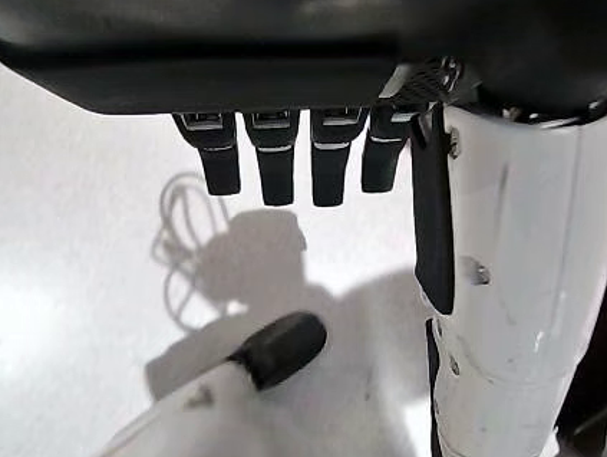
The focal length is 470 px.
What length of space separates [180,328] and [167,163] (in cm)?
20.6

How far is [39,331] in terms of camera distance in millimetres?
548

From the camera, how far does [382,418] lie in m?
0.562

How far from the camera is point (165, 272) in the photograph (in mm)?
569

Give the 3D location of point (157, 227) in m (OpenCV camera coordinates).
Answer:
(-0.181, 0.000, 0.576)

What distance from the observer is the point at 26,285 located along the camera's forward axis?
55.5 centimetres

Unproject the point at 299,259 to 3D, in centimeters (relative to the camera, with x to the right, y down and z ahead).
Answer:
(-0.5, 3.9, 58.4)

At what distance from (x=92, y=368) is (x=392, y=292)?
1.225ft

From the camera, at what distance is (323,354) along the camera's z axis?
0.567m

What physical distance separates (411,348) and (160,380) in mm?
307

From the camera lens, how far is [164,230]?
576mm

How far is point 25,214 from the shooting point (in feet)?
1.858

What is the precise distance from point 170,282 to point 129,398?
0.142 m

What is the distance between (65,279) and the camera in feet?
1.833

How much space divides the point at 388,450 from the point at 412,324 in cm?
15.3

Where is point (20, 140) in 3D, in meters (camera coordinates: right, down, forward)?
(-0.352, -0.109, 0.579)

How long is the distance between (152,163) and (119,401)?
290mm

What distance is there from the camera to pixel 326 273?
0.584 meters
